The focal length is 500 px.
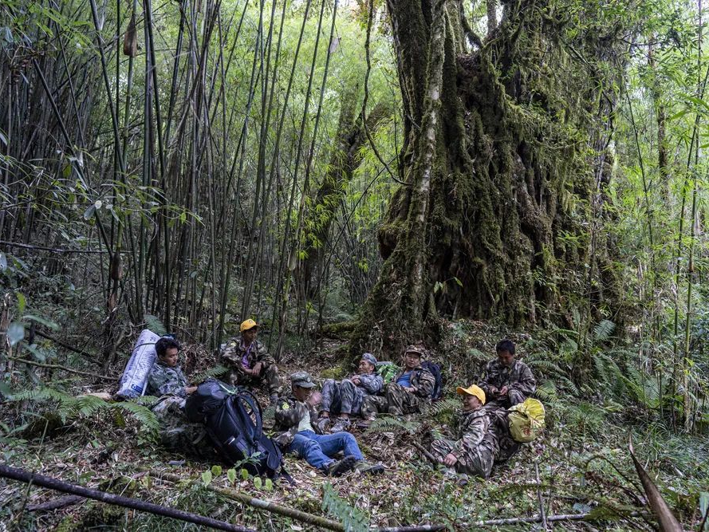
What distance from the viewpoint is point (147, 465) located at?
281 cm

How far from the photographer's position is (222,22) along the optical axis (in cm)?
590

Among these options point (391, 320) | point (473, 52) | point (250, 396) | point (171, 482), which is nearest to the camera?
point (171, 482)

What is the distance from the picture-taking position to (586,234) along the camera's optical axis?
5.37m

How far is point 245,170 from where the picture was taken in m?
8.36

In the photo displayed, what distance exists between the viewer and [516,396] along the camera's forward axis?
3.88 m

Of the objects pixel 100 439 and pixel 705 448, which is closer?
pixel 100 439

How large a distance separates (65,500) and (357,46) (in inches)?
342

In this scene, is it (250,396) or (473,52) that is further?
(473,52)

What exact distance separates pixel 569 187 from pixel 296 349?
4.01 metres

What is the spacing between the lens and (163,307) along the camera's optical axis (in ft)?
16.2

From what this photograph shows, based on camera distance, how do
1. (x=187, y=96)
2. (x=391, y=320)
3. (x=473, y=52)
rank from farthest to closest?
(x=473, y=52), (x=391, y=320), (x=187, y=96)

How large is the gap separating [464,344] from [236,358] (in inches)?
90.1

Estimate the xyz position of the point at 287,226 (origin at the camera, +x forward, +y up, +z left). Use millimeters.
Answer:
(5260, 414, 691)

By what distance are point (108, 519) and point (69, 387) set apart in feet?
6.28

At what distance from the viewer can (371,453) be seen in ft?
11.7

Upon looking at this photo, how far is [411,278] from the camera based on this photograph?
549 cm

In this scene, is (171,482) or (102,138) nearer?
(171,482)

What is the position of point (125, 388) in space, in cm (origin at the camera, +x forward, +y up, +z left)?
(385, -92, 172)

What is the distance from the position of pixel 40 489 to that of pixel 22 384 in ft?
4.78

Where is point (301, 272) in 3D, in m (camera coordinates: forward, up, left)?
(7.28, -0.09, 0.75)

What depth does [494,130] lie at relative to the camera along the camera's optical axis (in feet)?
20.0

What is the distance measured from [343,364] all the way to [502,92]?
12.3 ft
